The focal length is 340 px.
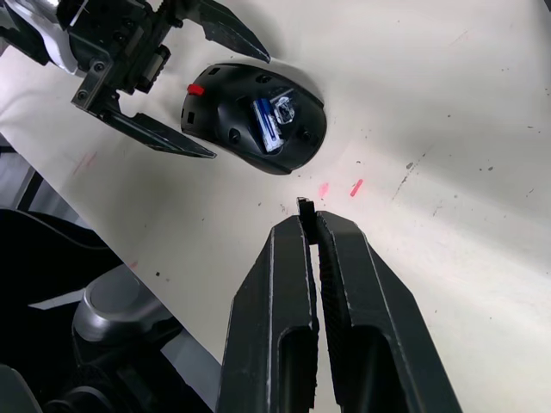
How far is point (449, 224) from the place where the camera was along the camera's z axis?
0.561ft

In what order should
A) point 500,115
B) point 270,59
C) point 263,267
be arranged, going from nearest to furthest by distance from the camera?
point 263,267 → point 500,115 → point 270,59

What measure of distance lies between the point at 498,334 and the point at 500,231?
0.048 m

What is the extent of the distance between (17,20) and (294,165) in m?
0.192

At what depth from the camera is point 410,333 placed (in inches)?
2.35

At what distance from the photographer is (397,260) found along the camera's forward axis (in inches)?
7.02

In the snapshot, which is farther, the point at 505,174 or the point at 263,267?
the point at 505,174

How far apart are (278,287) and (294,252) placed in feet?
0.035

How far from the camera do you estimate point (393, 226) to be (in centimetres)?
18.2

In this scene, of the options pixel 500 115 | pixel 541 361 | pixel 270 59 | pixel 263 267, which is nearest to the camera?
pixel 263 267

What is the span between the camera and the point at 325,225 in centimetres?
8.6

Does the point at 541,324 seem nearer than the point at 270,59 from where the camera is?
Yes

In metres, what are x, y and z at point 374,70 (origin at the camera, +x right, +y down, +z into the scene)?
(0.062, -0.080, 0.206)

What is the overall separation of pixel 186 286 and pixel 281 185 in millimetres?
95

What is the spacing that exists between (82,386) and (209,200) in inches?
9.55

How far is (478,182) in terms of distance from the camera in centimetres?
17.0

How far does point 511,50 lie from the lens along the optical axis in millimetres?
176

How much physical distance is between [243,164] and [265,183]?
0.91 inches

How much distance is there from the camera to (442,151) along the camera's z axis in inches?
7.09

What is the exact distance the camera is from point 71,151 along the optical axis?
31.8 cm

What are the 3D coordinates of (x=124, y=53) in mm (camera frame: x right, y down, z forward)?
(-90, -89, 202)

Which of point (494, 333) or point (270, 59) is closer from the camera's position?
point (494, 333)

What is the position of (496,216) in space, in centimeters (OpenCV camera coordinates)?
(11.0, 0.8, 16.3)
